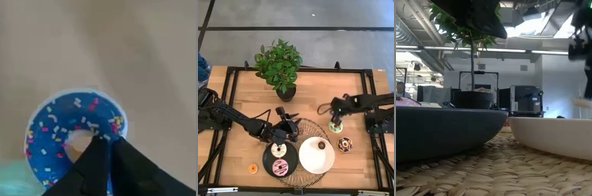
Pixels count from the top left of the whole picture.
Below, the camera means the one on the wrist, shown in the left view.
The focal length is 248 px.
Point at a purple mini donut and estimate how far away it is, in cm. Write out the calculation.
Location: (70, 124)
Endpoints: (27, 157), (113, 100)
Size in the image = √((113 − 27)² + (157 − 100)²) = 103 px
Real size ≈ 4.3 cm
Depth = focal length × real size / size in the image = 248 × 4.3 / 103 = 10.4 cm
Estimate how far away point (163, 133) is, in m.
0.189
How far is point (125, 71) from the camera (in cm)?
19.4
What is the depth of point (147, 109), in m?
0.191
